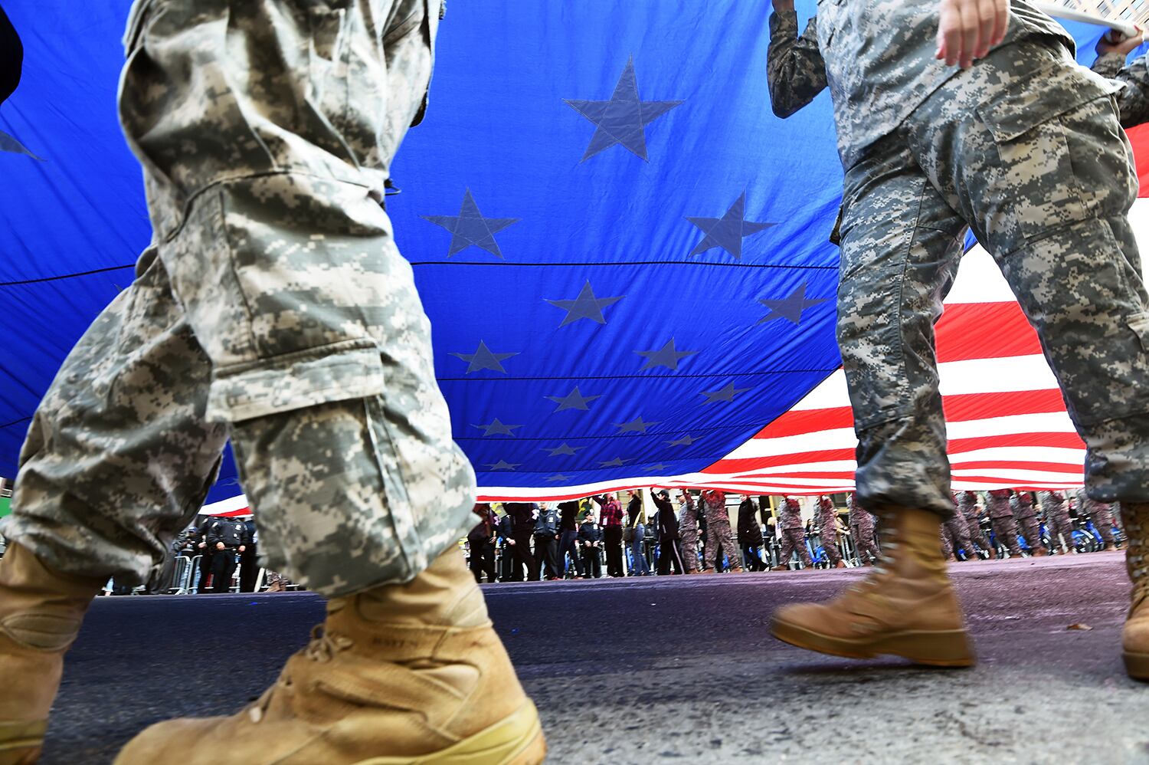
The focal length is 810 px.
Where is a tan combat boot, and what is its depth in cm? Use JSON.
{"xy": [889, 603], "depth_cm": 109.7}
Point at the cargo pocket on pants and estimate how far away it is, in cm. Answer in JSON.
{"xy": [296, 382], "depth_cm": 66.5}
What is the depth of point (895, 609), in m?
1.091
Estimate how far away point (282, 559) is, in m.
0.671
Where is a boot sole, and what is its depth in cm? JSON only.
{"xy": [887, 645], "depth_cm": 109.0}
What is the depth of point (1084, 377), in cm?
110.9
